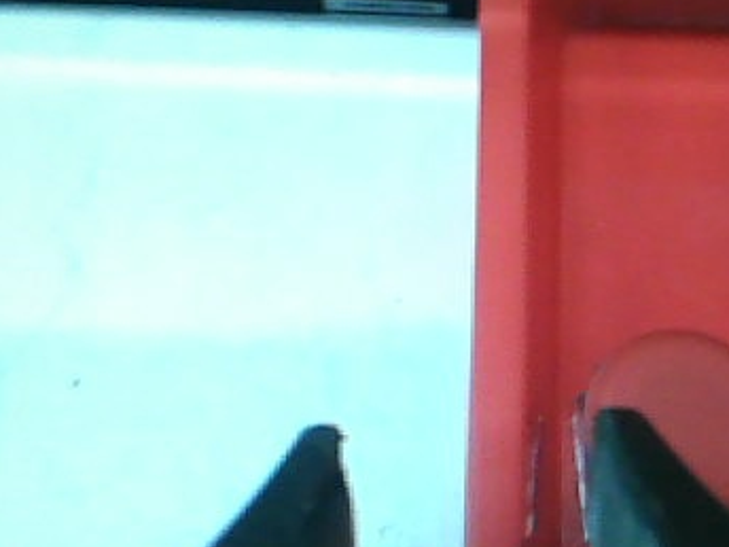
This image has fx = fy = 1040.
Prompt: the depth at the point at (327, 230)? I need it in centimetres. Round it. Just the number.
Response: 30

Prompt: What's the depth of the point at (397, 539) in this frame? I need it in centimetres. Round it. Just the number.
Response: 27

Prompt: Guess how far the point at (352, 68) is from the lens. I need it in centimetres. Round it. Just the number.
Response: 32

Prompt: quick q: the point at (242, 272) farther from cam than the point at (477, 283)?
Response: Yes

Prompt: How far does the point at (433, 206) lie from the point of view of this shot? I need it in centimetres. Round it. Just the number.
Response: 30

